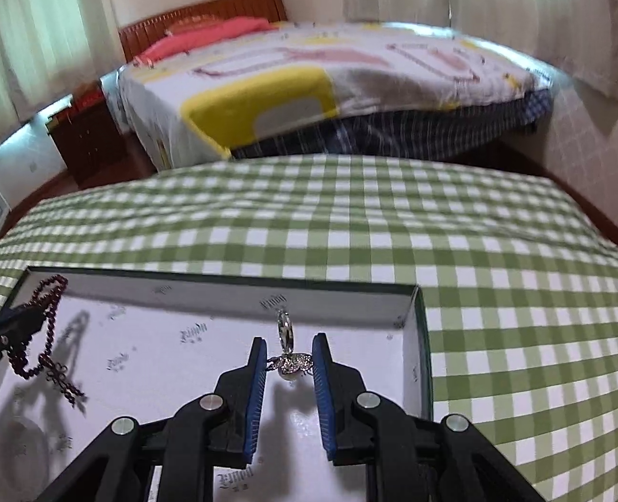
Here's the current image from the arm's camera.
Measured from the camera, is the surface at (268, 306) farther than the surface at (220, 76)? Answer yes or no.
No.
Quick one: how much further out is the surface at (401, 320) than the surface at (123, 466)? Give it in centimetres. Leave out the unit.
11.3
Depth reading at the surface at (143, 399)? Give it in centimetres. Leave out the unit.
13.6
